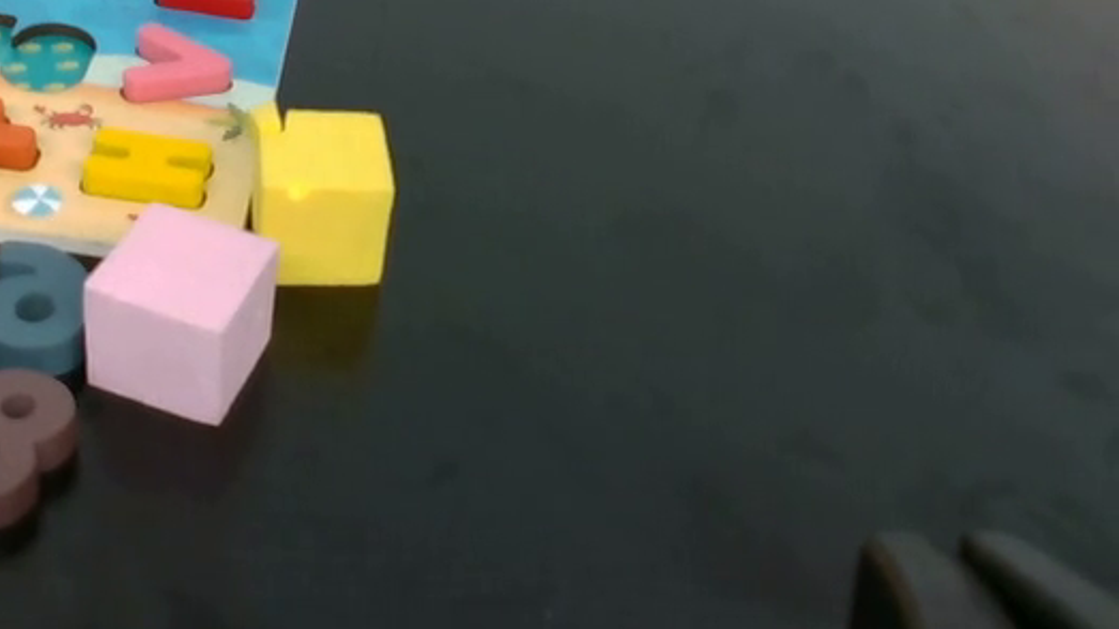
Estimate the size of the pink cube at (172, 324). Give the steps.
Physical span: about 3.7 cm
Edges: (144, 404), (209, 220)
Span in pixels = sqrt((209 - 144)^2 + (404 - 220)^2) = 195 px
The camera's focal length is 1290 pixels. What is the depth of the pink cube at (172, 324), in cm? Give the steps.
Distance from the camera = focal length * physical span / span in pixels = 1290 * 3.7 / 195 = 24.5 cm
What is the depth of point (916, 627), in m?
0.094
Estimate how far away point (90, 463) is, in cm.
23.3
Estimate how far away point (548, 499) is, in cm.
25.0
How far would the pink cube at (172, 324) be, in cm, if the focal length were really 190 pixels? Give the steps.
Distance from the camera = focal length * physical span / span in pixels = 190 * 3.7 / 195 = 3.6 cm
